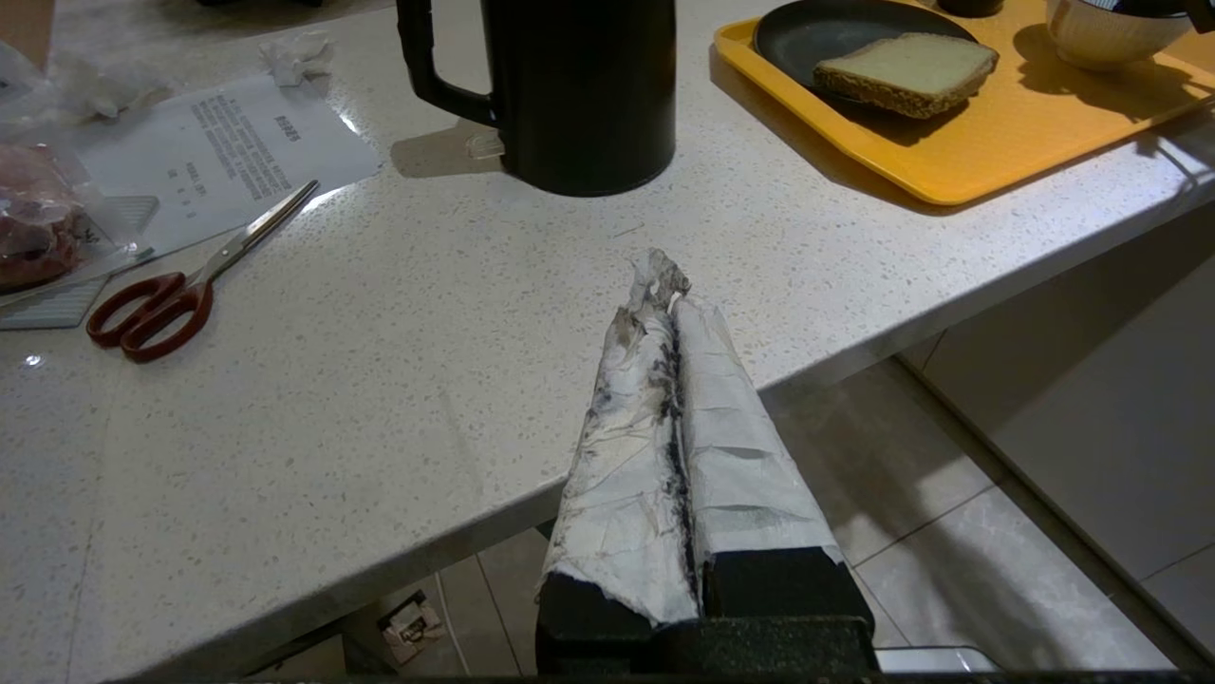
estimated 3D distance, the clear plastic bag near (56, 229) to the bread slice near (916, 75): 0.610 metres
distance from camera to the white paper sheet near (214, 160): 0.480 metres
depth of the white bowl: 0.517 metres
